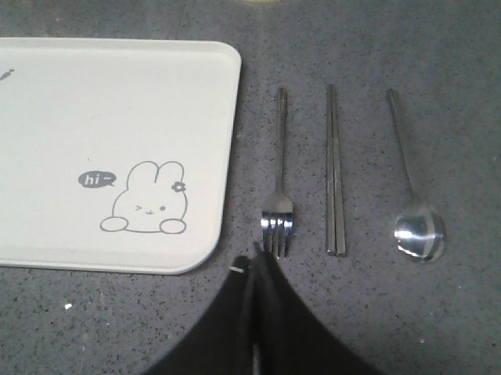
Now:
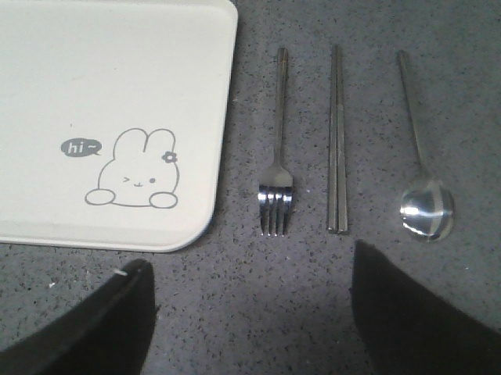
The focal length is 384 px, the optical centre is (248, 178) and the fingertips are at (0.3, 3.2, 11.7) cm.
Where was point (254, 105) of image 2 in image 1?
[256, 139]
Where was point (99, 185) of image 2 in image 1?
[113, 213]
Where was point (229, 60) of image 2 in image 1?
[233, 100]
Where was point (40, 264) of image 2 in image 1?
[57, 287]
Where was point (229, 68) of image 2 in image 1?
[233, 107]
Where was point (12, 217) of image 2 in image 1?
[32, 243]
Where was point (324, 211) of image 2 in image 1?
[323, 235]
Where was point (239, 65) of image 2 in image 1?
[242, 104]
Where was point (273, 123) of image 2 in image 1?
[274, 155]
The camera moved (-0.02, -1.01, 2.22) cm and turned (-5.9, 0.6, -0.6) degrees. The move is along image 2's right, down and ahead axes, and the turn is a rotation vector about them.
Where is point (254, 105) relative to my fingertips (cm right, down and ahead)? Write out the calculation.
In image 1: (256, 139)
Lens distortion: small
Corrected for the turn = (256, 139) rotated by (5.9, -0.6, 0.6) degrees = (253, 99)
Parallax in y = 99 - 105 = -6 px, too small to triangulate
Estimated depth ≈ 32.6 cm
Right of the camera = (x - centre x) * depth / focal length = (254 - 248) * 32.6 / 384 = 0.5 cm
Down from the camera = (y - centre y) * depth / focal length = (105 - 178) * 32.6 / 384 = -6.2 cm
Offset = (right, down, depth) - fingertips = (0.5, -6.2, 32.6) - (0.3, 3.2, 11.7) = (0.2, -9.4, 20.9) cm
Would closing now pinch that exact spot? no
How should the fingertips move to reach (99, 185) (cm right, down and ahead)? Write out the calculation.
In image 1: (113, 213)
Lens distortion: small
Corrected for the turn = (113, 213) rotated by (5.9, -0.6, 0.6) degrees = (109, 172)
Parallax in y = 172 - 185 = -13 px
Pixels from centre = 172 - 178 = -6 px
Depth = (focal length * move down - pixels from centre * move ahead) / parallax = (384 * (-1.01) - (-6) * 2.22) / (-13) = (-387.84 - (-13.32)) / (-13) = -374.52 / (-13) = 28.8 cm
Right of the camera = (x - centre x) * depth / focal length = (99 - 248) * 28.8 / 384 = -11.2 cm
Down from the camera = (y - centre y) * depth / focal length = (185 - 178) * 28.8 / 384 = 0.5 cm
Offset = (right, down, depth) - fingertips = (-11.2, 0.5, 28.8) - (0.3, 3.2, 11.7) = (-11.5, -2.7, 17.1) cm
Would closing now pinch that exact spot? no
